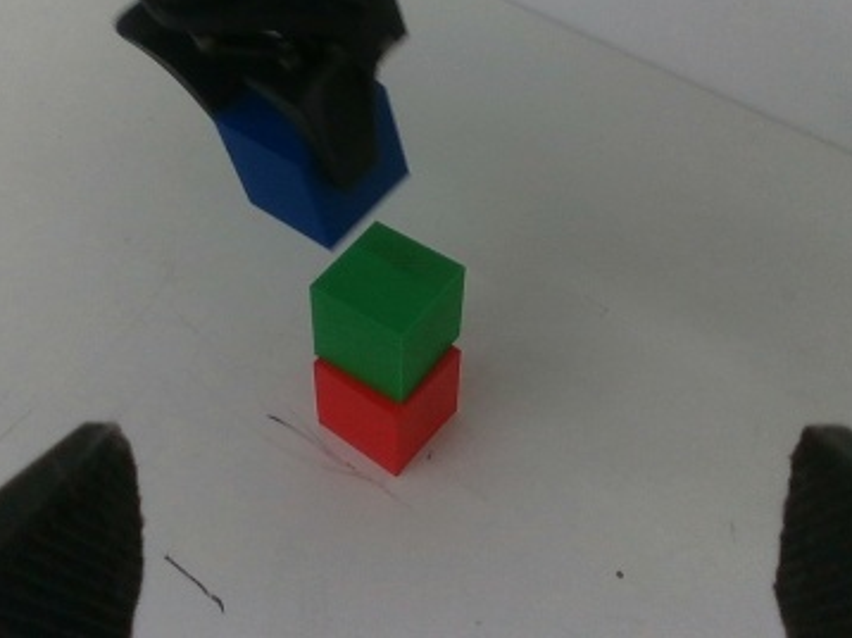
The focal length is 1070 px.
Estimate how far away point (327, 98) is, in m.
0.340
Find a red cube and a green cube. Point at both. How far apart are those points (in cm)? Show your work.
Red cube: pixel (386, 410), depth ≈ 48.0 cm
Green cube: pixel (386, 305), depth ≈ 44.8 cm
Difference in the image plane ≈ 4.9 cm
Depth difference = 48.0 - 44.8 = 3.2 cm
Straight-line distance = sqrt(difference in the image plane^2 + depth difference^2) = sqrt(4.9^2 + 3.2^2) = 5.9 cm
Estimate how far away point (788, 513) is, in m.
0.117
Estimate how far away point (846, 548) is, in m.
0.104
